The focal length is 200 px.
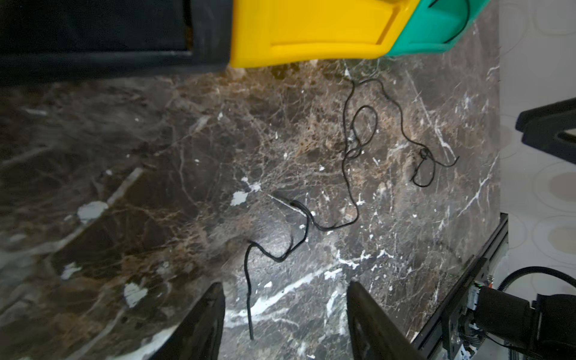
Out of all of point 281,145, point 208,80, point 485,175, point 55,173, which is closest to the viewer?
point 55,173

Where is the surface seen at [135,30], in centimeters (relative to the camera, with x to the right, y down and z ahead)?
(-4.5, -4.2, 6.1)

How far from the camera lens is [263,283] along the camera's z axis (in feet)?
0.424

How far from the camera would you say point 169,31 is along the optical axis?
6.6 cm

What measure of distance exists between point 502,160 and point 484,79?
0.250 m

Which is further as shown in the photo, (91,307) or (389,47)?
(389,47)

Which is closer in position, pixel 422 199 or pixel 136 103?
pixel 136 103

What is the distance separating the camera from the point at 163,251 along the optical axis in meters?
0.098

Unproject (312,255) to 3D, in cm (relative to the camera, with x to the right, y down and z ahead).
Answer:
(2.0, 5.3, 15.2)

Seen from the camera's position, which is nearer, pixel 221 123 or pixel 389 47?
pixel 221 123

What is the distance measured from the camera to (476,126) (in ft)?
1.161

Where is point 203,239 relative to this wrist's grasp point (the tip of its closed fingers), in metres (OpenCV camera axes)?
(-0.043, -0.021, 0.014)

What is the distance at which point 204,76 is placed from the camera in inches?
4.17

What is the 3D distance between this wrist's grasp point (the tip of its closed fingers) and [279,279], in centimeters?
4.4

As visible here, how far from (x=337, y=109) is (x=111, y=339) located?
0.598ft

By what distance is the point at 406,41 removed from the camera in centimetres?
14.4

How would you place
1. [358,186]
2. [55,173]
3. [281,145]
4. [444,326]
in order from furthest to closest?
[444,326]
[358,186]
[281,145]
[55,173]

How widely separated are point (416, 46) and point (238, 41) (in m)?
0.155

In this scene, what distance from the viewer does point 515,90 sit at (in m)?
0.459

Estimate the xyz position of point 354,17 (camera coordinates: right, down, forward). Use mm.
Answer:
(37, -82, 108)

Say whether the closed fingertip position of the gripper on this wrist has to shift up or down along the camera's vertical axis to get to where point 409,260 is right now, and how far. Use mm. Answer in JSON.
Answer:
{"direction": "down", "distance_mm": 37}

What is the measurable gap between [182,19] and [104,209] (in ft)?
0.254

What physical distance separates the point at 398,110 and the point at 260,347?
0.758ft

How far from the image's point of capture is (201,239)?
0.354ft

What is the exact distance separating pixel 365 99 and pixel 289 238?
0.432 ft

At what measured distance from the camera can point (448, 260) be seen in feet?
0.986

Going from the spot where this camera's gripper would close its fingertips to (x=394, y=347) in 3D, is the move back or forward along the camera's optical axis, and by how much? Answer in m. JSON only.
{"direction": "back", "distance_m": 0.034}
